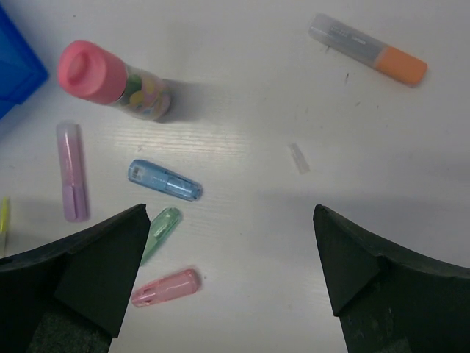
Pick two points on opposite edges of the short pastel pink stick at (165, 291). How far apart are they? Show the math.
Actual size ≈ 2.6 cm
Opposite edges: (161, 279), (169, 300)
Size in pixels = sqrt((169 - 161)^2 + (300 - 279)^2) = 22 px
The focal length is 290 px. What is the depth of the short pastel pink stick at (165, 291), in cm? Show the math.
Depth = focal length * actual size / size in pixels = 290 * 2.6 / 22 = 34.3 cm
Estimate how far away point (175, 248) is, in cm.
33.3
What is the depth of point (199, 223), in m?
0.327
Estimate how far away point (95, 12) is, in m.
0.334
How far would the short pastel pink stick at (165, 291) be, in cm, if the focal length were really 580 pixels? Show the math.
Depth = focal length * actual size / size in pixels = 580 * 2.6 / 22 = 68.5 cm
